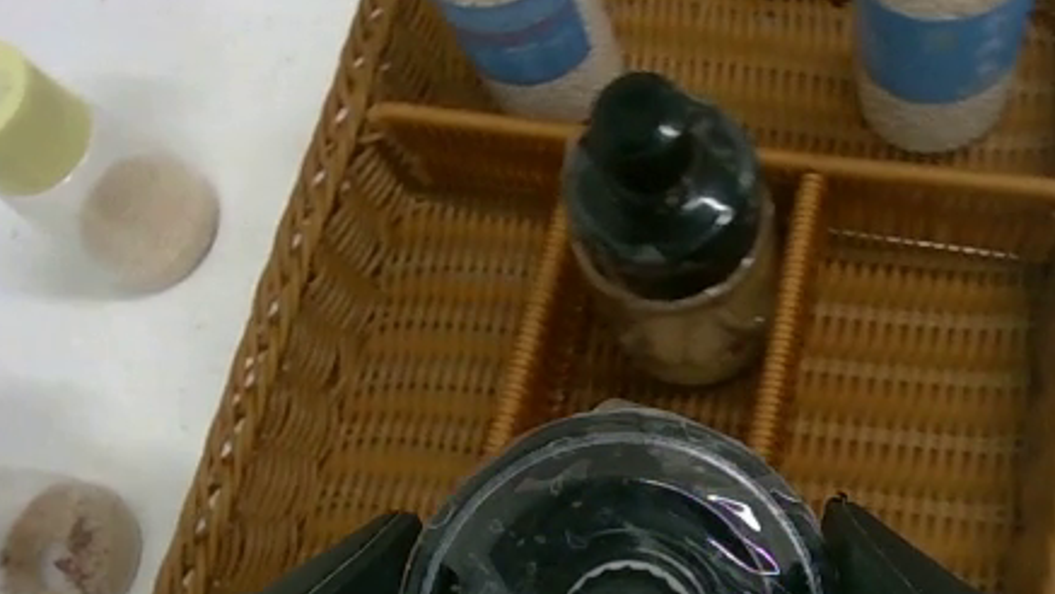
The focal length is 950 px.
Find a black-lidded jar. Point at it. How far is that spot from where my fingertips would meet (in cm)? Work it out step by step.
Where the fingertips would meet: pixel (621, 530), depth ≈ 14.9 cm
Black-lidded jar: pixel (667, 204), depth ≈ 26.0 cm
Forward = object depth - fingertip depth = 26.0 - 14.9 = 11.1 cm
Right of the fingertips ≈ 0.9 cm
Down from the fingertips ≈ -7.5 cm
Straight-line distance = √(forward² + right² + down²) = √(11.1² + 0.9² + (-7.5)²) = 13.4 cm
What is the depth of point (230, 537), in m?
0.331
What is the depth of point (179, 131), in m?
0.448
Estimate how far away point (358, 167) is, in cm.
37.0
